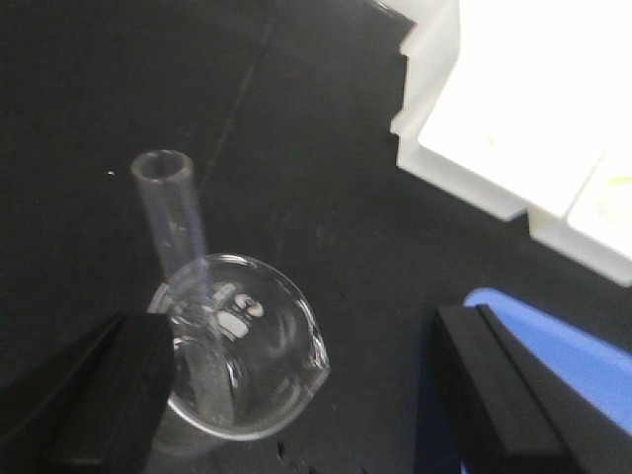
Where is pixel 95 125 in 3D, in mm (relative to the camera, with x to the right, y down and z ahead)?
(-152, -66, 355)

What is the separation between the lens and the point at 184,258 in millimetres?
185

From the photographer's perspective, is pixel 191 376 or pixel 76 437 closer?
pixel 76 437

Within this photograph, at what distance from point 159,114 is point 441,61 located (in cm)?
24.1

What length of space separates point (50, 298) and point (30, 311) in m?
0.012

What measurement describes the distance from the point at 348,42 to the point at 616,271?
373 mm

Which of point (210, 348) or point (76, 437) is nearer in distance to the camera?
point (76, 437)

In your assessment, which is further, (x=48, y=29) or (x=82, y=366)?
(x=48, y=29)

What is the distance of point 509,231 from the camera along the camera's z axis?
48.9cm

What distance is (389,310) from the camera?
380mm

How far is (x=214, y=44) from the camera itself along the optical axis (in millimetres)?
451

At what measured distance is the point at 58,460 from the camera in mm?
71

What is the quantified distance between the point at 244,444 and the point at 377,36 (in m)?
0.467

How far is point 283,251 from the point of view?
0.367m

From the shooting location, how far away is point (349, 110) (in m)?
0.485

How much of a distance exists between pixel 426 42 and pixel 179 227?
0.421 m

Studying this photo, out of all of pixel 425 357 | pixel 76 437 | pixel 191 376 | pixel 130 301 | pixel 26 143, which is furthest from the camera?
pixel 425 357

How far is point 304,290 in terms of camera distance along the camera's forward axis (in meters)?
0.357

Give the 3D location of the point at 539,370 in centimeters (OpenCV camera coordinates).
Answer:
(4.2, 2.8, 8.9)

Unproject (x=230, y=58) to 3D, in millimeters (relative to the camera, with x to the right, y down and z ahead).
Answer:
(-69, -146, 452)

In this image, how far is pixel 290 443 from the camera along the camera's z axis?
0.298 m

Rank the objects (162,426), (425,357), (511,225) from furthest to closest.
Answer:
(511,225) > (425,357) > (162,426)

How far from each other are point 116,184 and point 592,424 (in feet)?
1.051
